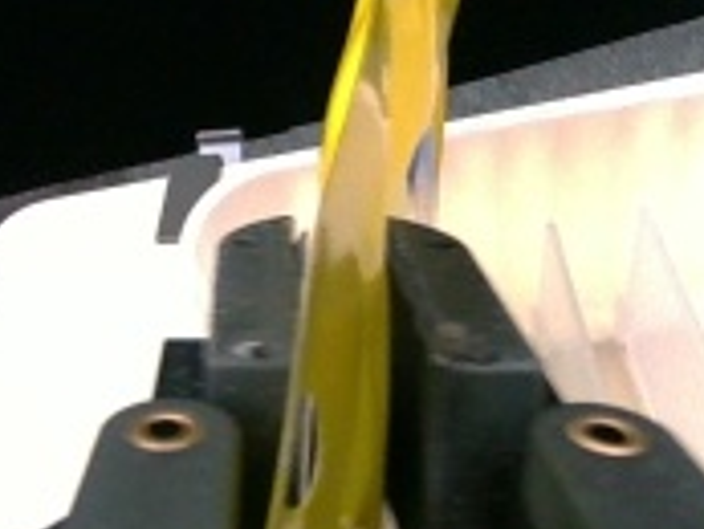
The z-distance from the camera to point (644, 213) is 25 centimeters.
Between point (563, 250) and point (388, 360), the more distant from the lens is point (563, 250).
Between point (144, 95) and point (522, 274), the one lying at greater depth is point (144, 95).
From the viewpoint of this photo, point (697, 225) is 26 centimeters away.
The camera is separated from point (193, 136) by 103 centimeters.
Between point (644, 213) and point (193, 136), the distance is 84 centimeters.
